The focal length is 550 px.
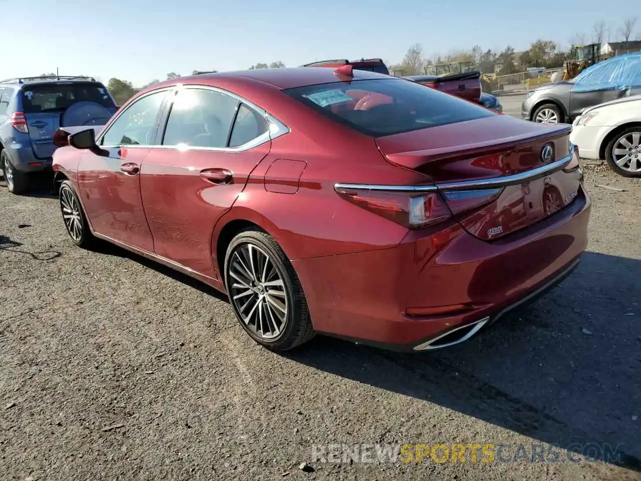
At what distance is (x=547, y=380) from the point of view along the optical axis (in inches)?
114

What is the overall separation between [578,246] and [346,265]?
4.65 feet

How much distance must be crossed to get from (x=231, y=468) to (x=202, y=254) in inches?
62.7

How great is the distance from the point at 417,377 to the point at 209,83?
2338 millimetres

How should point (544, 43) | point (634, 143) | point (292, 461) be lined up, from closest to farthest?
1. point (292, 461)
2. point (634, 143)
3. point (544, 43)

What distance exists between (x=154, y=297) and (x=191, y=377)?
1348 mm

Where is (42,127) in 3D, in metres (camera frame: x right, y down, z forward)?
(-4.33, -1.76, 8.52)

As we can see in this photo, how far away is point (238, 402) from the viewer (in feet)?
9.45

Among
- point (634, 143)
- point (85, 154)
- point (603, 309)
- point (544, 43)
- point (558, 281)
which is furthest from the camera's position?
point (544, 43)

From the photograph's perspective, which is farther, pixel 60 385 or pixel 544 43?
pixel 544 43

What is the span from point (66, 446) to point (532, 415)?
2243mm

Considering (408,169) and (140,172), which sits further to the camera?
(140,172)

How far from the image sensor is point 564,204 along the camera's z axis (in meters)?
3.01

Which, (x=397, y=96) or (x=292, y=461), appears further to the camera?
(x=397, y=96)

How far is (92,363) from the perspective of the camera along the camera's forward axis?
337cm

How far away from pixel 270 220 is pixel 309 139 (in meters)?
0.48

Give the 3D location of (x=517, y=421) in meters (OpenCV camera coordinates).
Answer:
(0.93, 0.86, 2.59)

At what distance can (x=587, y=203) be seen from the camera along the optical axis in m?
3.17

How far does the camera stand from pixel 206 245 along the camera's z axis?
11.7 feet

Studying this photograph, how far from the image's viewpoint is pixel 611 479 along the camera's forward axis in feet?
7.25

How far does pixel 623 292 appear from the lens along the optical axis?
382 centimetres

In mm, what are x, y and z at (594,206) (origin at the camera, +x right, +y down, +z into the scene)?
(3047, -382, 6078)

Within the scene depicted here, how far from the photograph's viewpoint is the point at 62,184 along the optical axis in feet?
18.6
